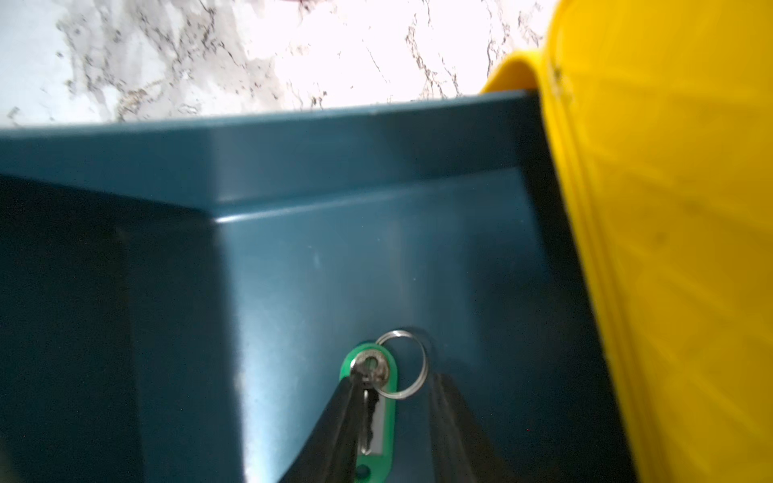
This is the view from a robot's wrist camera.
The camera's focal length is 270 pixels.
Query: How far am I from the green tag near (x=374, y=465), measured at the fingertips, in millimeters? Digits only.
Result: 26
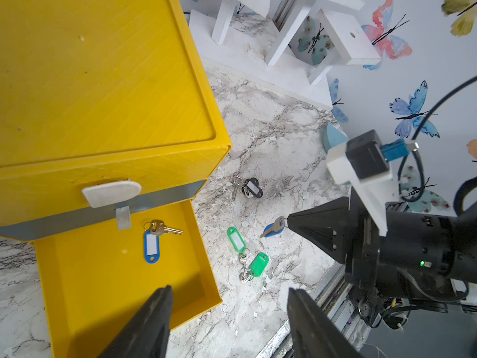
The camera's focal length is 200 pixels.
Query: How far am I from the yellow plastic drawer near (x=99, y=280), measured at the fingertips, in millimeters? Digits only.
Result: 271
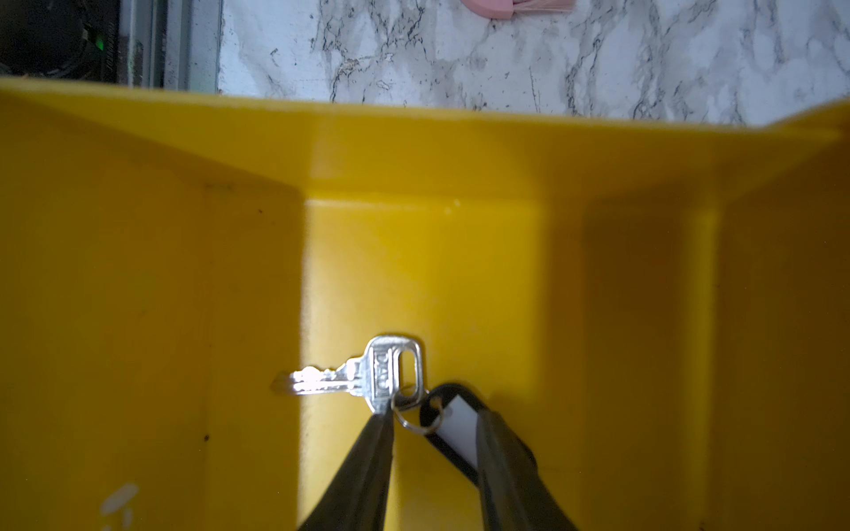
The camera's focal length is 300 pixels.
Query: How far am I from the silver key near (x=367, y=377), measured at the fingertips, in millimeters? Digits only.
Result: 26
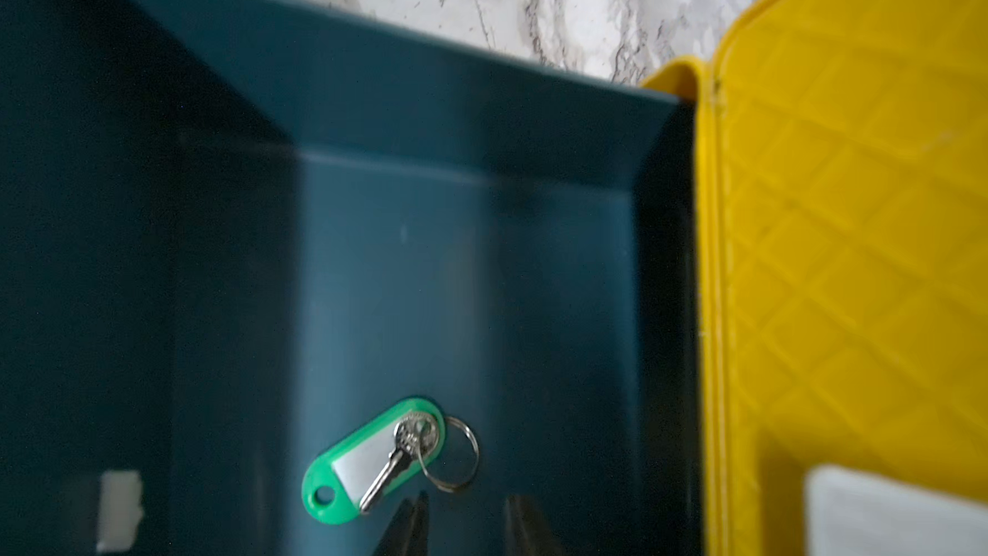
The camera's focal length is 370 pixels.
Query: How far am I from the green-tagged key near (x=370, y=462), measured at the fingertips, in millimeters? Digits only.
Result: 37
